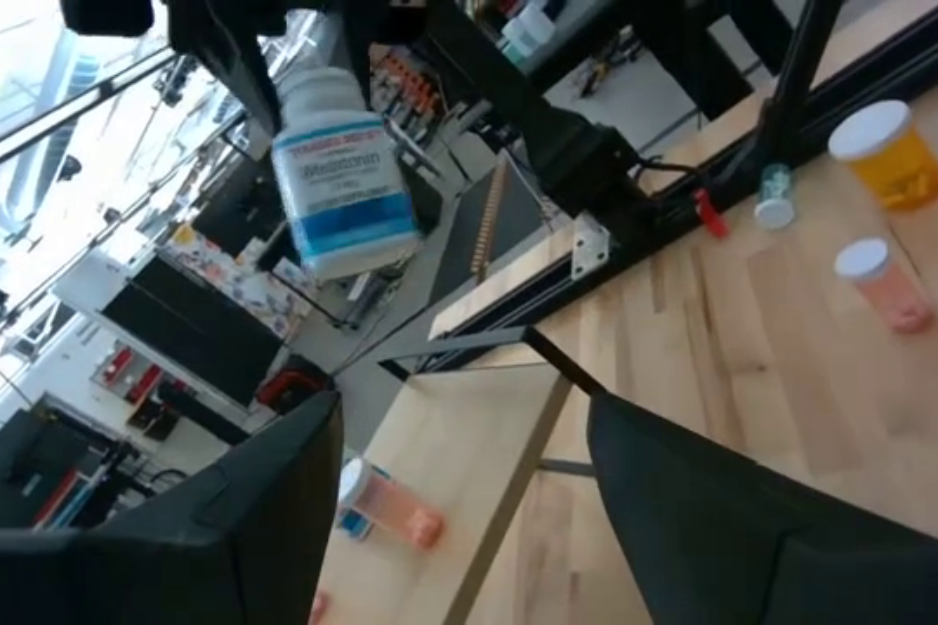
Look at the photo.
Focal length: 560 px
**Question:** Swiping the bottle seen at (344, 193) away from the gripper: right or left, from the camera's view?
**Answer:** Left

**Question:** Someone behind the camera is looking at the bottle seen at (344, 193). Which way should they turn their head to see the white cap seen at (876, 124), right or left?
**Answer:** Right

**Question:** If this photo were flipped upside down, would the white cap seen at (876, 124) appear above the pink vial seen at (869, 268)?
**Answer:** No

**Question:** Ranking the objects by how close they appear to the image's bottom edge, closest first, does the pink vial rank above the white cap seen at (876, 124)?
**Answer:** Yes

